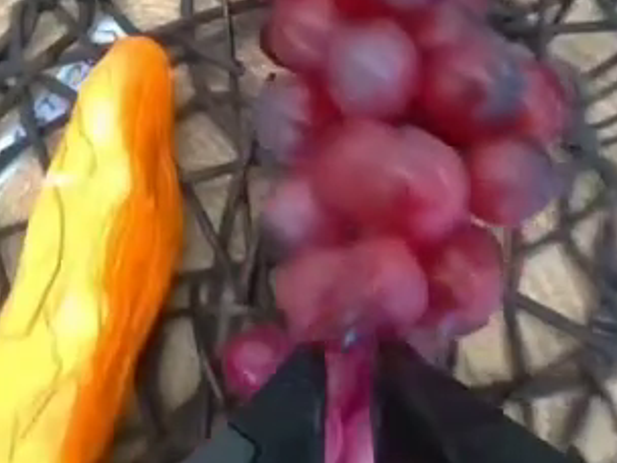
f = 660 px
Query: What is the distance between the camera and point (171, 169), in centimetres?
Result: 16.7 cm
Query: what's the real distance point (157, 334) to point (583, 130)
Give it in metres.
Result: 0.131 m
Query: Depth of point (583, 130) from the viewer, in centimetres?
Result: 18.7 cm
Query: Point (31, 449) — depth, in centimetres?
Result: 14.7 cm
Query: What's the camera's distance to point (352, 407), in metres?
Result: 0.120 m
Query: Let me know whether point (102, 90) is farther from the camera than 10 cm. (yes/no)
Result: yes
